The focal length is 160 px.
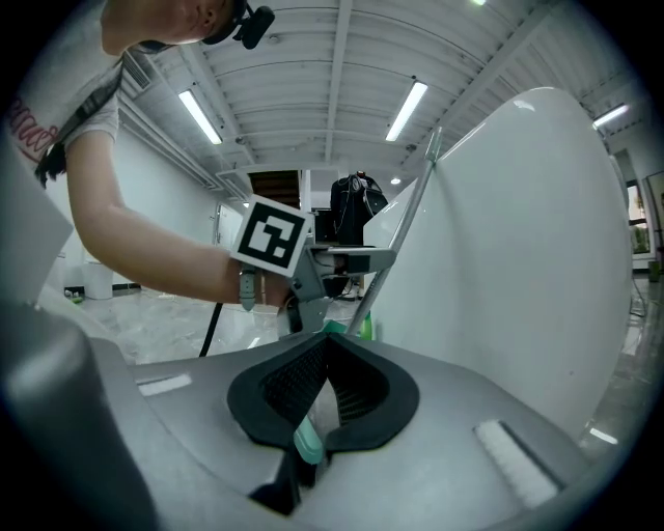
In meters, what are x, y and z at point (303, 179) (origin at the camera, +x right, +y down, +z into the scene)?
(-0.721, -1.993, 3.497)

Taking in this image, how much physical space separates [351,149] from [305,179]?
1.258 m

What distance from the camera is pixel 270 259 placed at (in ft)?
0.492

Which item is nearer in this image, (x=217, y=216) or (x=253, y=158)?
(x=253, y=158)

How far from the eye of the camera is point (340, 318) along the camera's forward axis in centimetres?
107.6

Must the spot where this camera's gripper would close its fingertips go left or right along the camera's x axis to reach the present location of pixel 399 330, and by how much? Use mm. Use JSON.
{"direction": "right", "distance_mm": 186}

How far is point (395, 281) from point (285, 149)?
11.645 feet

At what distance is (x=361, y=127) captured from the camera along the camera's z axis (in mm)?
2221

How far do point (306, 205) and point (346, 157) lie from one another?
145.9 centimetres

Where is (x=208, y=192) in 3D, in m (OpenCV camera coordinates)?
(-3.330, -1.857, 3.296)

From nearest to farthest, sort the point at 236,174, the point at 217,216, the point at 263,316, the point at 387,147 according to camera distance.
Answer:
the point at 263,316, the point at 387,147, the point at 236,174, the point at 217,216

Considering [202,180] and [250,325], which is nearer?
[250,325]

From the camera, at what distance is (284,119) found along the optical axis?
6.571 feet

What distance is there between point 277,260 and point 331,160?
3.703 m

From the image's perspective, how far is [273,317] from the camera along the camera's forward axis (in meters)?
1.067

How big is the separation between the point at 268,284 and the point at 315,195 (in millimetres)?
4947

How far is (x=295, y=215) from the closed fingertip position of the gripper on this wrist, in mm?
115

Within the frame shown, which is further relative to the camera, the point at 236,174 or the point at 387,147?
the point at 236,174

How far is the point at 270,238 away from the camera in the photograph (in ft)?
0.489

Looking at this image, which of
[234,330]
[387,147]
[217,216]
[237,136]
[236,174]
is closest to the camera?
[234,330]

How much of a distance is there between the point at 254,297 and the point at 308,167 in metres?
3.639

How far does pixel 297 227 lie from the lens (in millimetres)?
154

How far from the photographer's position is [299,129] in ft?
7.372

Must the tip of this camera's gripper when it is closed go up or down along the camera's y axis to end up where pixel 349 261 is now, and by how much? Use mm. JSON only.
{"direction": "up", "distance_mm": 53}

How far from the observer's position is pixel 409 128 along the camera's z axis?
6.842ft

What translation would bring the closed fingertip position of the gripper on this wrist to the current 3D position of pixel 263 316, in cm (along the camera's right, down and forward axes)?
(-52.2, 36.0, 97.8)

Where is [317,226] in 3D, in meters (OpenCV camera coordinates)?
(-0.215, -0.501, 2.162)
